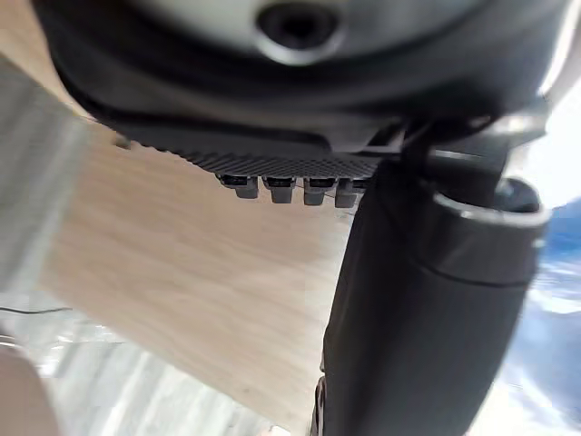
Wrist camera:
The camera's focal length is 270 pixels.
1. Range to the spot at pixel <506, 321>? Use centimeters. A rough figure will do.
4 centimeters
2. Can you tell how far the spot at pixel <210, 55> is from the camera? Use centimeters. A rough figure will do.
4 centimeters
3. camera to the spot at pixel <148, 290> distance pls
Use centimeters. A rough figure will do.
62 centimeters
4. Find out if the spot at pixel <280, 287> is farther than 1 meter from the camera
no
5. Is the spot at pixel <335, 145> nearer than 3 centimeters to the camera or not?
no
